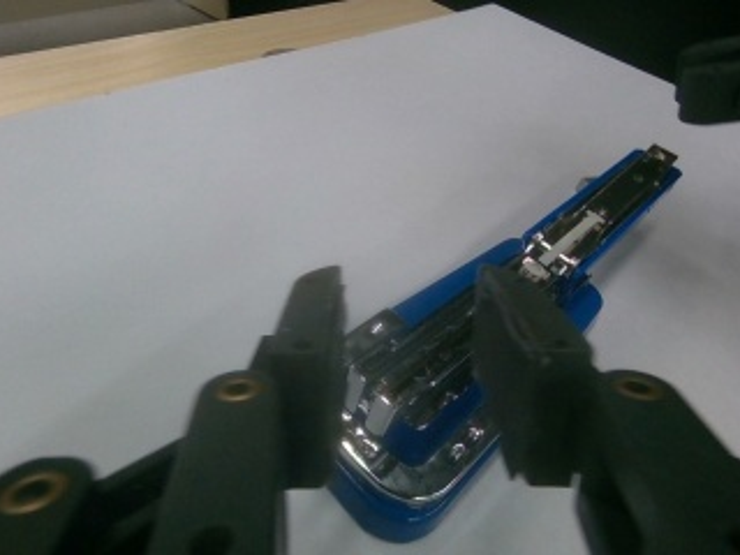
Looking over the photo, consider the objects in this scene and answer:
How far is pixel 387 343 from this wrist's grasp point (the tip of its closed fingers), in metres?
0.025

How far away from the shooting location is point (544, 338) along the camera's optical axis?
7.9 centimetres

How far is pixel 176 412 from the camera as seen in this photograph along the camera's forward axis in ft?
0.481

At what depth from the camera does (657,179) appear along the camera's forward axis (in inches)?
8.61

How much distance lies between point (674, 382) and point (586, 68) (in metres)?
0.324

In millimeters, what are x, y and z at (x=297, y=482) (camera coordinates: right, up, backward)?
(-12, -33, -81)

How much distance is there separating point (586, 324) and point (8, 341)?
0.199 metres

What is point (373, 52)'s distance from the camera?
0.358 m

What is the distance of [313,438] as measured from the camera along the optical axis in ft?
0.264

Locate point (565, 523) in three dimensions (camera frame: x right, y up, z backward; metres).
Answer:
(0.057, -0.072, -0.147)

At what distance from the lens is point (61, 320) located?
15.9cm

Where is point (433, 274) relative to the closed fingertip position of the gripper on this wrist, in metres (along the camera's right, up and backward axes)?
(0.019, 0.009, -0.097)

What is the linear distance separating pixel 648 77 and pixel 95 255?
45.9 centimetres

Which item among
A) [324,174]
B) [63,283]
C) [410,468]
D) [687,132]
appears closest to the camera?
[410,468]

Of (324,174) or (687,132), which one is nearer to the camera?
(324,174)

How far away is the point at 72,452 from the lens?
13.3 centimetres

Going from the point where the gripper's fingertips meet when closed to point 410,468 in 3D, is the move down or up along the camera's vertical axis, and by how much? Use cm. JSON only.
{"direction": "down", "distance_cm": 4.3}

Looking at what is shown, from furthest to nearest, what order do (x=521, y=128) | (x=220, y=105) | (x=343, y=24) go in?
1. (x=343, y=24)
2. (x=521, y=128)
3. (x=220, y=105)

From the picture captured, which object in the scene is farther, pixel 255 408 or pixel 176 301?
pixel 176 301

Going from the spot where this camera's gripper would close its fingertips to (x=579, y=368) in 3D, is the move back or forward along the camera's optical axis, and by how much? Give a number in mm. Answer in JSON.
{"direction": "back", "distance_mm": 40}

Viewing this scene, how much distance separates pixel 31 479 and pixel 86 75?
31.4 cm

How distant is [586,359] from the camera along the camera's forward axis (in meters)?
0.075

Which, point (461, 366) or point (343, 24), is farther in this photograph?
point (343, 24)

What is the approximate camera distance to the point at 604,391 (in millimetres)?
69

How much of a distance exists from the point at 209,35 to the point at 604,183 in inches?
12.05

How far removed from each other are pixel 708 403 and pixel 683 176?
0.599 feet

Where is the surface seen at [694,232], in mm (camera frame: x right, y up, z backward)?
(177, 25, -275)
